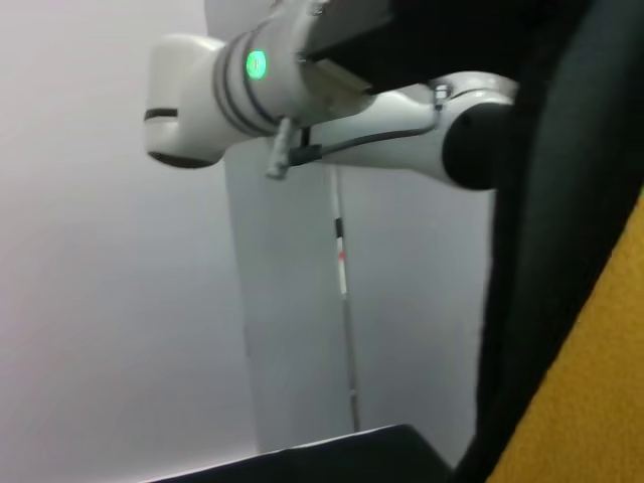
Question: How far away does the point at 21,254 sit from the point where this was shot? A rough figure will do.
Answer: Looks like 642 millimeters.

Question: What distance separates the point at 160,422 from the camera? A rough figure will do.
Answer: The point at 160,422 sits about 714 millimeters away.

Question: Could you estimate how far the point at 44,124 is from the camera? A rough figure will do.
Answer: Around 631 millimeters.

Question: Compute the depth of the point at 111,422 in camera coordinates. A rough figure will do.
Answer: It's 696 millimeters away.

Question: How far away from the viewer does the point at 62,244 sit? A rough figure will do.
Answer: The camera is 653 millimeters from the point at 62,244.

